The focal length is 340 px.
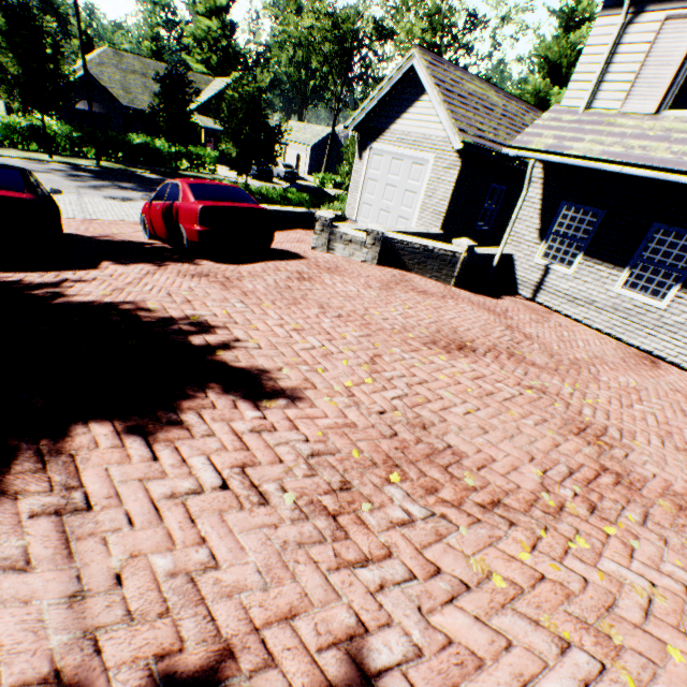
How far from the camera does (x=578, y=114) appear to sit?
26.4ft

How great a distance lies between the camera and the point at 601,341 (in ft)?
26.2

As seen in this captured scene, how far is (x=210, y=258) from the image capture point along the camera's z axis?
7.71 metres

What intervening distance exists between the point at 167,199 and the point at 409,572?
8.79 m

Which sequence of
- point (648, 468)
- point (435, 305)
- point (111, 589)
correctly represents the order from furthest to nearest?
point (435, 305)
point (648, 468)
point (111, 589)

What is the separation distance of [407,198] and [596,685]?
12907mm

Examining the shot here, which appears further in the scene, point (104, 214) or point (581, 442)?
point (104, 214)

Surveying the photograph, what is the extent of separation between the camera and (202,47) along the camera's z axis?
60.8m

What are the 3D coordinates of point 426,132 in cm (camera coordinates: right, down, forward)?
(278, -705, 1148)

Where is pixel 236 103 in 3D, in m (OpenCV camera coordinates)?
(-5.00, -11.24, 16.09)

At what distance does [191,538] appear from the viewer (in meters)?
2.32

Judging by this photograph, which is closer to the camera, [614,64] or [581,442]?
[581,442]

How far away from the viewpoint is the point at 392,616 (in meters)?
2.15

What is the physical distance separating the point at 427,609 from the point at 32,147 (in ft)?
107

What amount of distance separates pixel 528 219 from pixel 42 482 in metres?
11.0

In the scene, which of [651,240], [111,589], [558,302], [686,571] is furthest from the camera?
[558,302]

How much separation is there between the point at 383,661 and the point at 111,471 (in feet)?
7.46

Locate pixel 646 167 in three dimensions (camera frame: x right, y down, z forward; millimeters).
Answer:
(5745, -3325, 6508)

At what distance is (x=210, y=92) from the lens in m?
34.9

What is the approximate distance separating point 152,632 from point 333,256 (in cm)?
801

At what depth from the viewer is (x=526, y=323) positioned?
25.8 feet

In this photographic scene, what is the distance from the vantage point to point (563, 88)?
21.0 m

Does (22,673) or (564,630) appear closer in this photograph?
(22,673)
